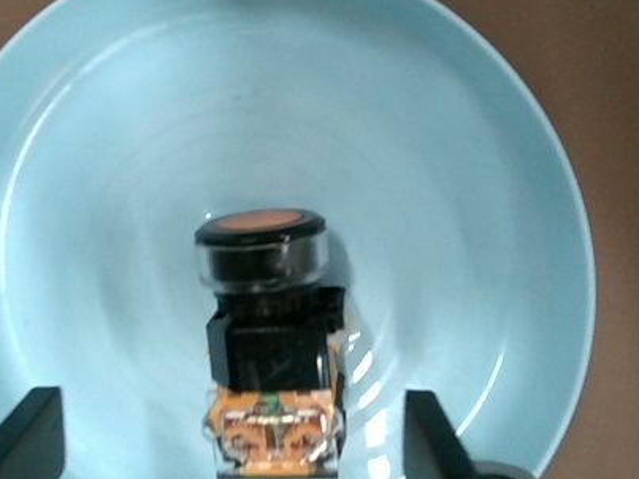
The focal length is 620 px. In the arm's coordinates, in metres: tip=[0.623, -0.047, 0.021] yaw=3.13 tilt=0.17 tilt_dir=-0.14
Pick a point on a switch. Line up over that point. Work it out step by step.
Switch: at (232, 430)
Where the gripper would land: (232, 426)
Error right in the image ≈ 0.001 m
Error up in the image ≈ 0.001 m
Image right, in the arm's axes = (cos(yaw), sin(yaw)) = (cos(3.13), sin(3.13)) = (-1.000, 0.012)
Image up, in the arm's axes = (-sin(yaw), cos(yaw)) = (-0.012, -1.000)
Move = error right × image right + error up × image up = 0.001 × (-1.000, 0.012) + 0.001 × (-0.012, -1.000) = (-0.001, -0.001) m
Goal = tip + move = (0.623, -0.047) + (-0.001, -0.001) = (0.622, -0.048) m
Length of the move = √((-0.001)² + (-0.001)²) = 0.001 m
Lined up already (within 0.02 m)? 0.001 < 0.02, so yes
